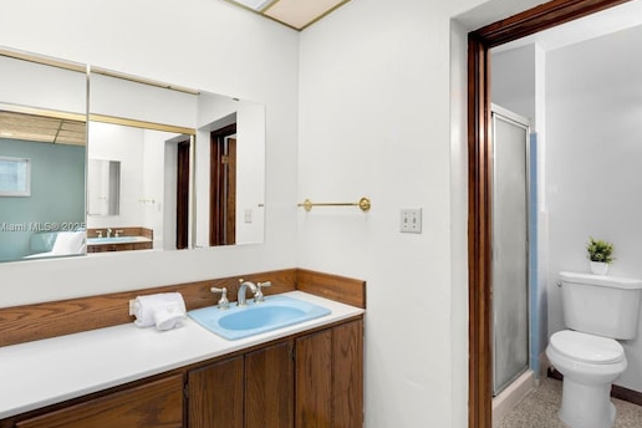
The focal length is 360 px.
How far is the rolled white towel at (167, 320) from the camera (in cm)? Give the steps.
Edge pixels: (153, 315), (185, 315)
True size ≈ 13.7 cm
Apparent size = 185 - 153 = 32 px
Distance = focal length · true size / apparent size = 360 · 13.7 / 32 = 154.1 cm
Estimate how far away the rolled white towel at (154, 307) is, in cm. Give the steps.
Edge pixels: (129, 313), (185, 305)
True size ≈ 24.6 cm
Apparent size = √((185 - 129)² + (313 - 305)²) = 57 px
Distance = focal length · true size / apparent size = 360 · 24.6 / 57 = 155.4 cm
